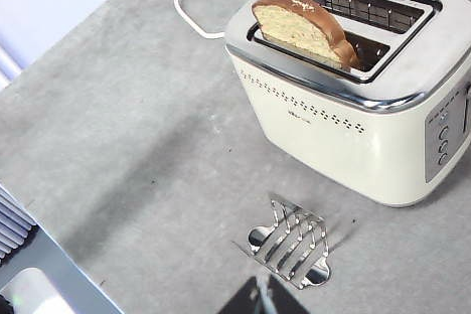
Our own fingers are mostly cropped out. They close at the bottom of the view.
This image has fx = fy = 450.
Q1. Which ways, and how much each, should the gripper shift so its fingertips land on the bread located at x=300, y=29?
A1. Right by 3.4 centimeters; up by 6.7 centimeters; forward by 33.5 centimeters.

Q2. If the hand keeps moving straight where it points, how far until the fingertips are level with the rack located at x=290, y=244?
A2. ~37.7 centimeters.

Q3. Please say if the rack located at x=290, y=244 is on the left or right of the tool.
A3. Right.

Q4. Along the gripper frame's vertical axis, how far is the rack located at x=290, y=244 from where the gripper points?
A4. Down by 17.1 centimeters.

